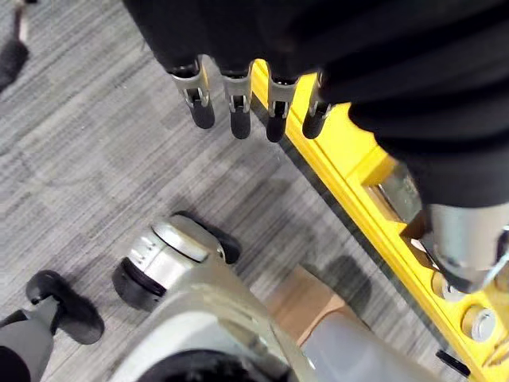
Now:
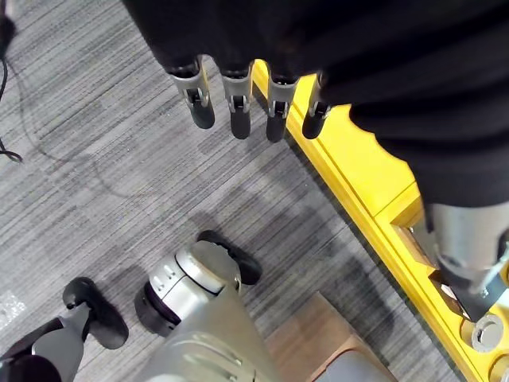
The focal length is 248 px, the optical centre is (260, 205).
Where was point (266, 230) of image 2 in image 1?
[242, 206]
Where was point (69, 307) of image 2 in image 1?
[34, 302]
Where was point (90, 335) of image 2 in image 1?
[61, 331]
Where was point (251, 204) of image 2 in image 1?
[225, 180]
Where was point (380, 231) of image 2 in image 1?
[353, 194]
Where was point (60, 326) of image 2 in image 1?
[24, 318]
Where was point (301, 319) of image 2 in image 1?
[282, 293]
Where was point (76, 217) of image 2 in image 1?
[32, 205]
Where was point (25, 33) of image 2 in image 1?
out of view
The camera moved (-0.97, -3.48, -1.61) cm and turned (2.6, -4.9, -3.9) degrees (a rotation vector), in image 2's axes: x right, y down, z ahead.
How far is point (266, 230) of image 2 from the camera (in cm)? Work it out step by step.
Same point in image 1: (242, 206)
Lens distortion: small
Corrected for the turn = (242, 206) rotated by (-2.6, 4.9, 3.9) degrees = (263, 217)
Shift in y = 217 - 230 = -13 px
Pixels from centre = 217 - 205 = 12 px
Depth = (focal length * move down - pixels from centre * move ahead) / shift = (248 * (-3.48) - 12 * (-1.61)) / (-13) = (-863.04 - (-19.32)) / (-13) = -843.72 / (-13) = 64.9 cm
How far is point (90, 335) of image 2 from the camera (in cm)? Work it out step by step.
Same point in image 1: (61, 331)
Lens distortion: small
Corrected for the turn = (61, 331) rotated by (-2.6, 4.9, 3.9) degrees = (82, 324)
Shift in y = 324 - 335 = -11 px
Pixels from centre = 324 - 205 = 119 px
Depth = (focal length * move down - pixels from centre * move ahead) / shift = (248 * (-3.48) - 119 * (-1.61)) / (-11) = (-863.04 - (-191.59)) / (-11) = -671.45 / (-11) = 61.0 cm
